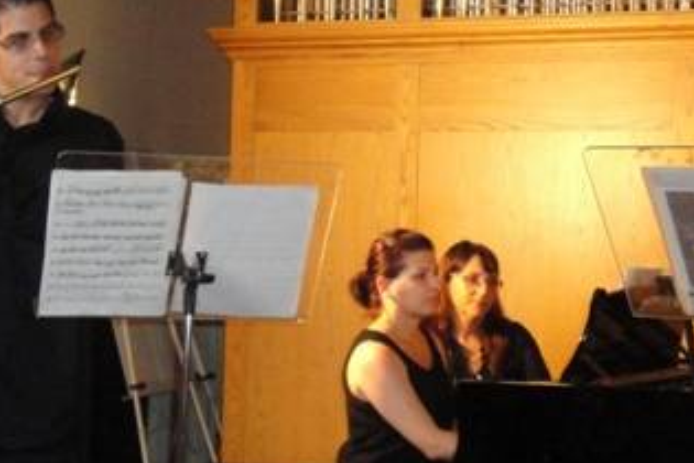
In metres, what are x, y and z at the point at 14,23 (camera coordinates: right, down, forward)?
(-0.59, -0.37, 3.24)

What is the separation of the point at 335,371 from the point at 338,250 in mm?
428

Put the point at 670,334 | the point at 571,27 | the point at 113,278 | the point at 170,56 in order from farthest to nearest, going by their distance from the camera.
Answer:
the point at 170,56 > the point at 571,27 > the point at 670,334 > the point at 113,278

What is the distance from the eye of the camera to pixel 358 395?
4401mm

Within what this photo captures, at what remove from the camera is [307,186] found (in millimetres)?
3360

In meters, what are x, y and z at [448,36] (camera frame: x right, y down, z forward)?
(0.35, -0.68, 6.26)

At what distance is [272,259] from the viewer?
3408 millimetres

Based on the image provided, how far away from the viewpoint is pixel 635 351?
4.27 meters

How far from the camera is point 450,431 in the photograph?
444 cm

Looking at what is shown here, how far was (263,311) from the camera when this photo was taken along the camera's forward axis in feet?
11.3

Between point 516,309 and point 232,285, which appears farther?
point 516,309

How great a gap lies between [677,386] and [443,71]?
8.64 feet

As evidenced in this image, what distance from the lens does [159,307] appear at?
10.9 feet

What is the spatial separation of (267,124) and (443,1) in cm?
80

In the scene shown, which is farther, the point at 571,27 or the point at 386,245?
the point at 571,27

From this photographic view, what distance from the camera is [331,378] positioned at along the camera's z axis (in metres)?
6.45

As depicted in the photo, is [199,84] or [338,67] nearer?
[338,67]

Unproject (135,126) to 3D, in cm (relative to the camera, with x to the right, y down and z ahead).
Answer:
(-89, -44, 768)

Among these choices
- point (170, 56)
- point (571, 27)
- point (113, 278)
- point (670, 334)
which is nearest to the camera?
point (113, 278)

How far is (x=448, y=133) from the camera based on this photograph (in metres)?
6.31

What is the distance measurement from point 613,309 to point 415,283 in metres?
0.49

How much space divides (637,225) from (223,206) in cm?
143

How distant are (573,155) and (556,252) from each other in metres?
0.34
